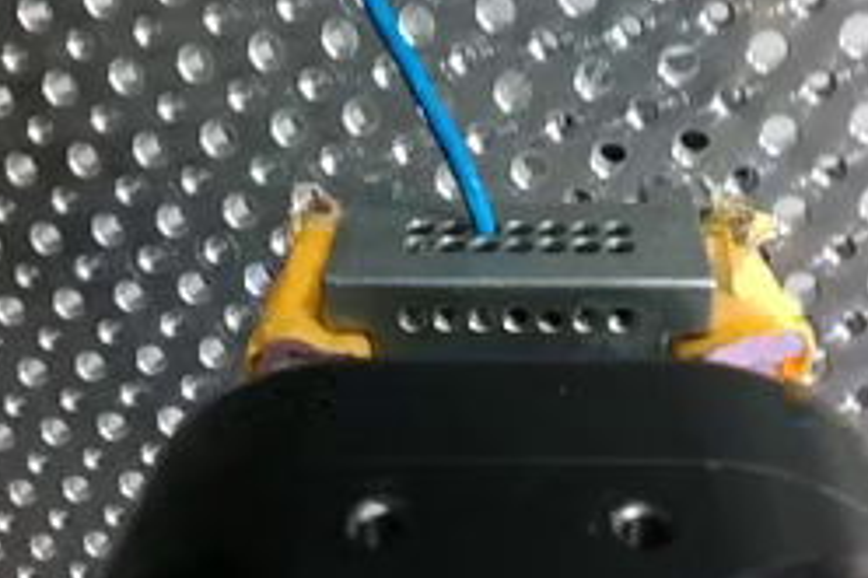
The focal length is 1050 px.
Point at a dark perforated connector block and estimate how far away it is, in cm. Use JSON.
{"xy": [586, 285], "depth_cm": 11.3}
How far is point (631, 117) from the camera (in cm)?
24.7
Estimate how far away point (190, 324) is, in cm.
29.3
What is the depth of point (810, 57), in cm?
23.5
